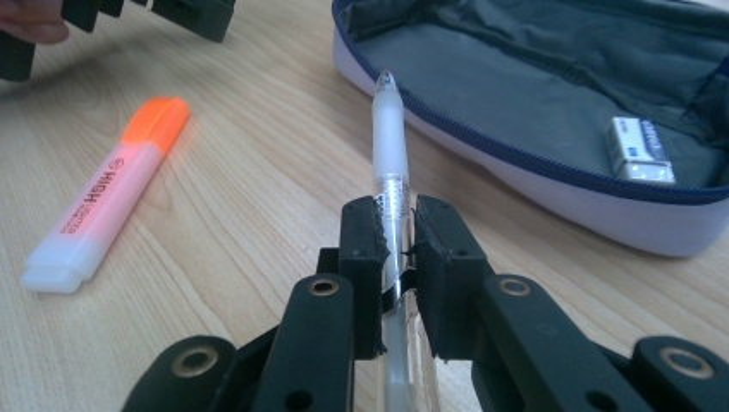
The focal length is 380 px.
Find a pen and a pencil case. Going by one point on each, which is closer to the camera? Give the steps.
Pen: at (62, 263), depth ≈ 15.0 cm
Pencil case: at (523, 72), depth ≈ 22.7 cm
Compare the depths: 15.0 < 22.7
Closer: pen
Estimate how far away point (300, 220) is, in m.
0.17
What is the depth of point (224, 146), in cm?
20.9
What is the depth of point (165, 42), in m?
0.29
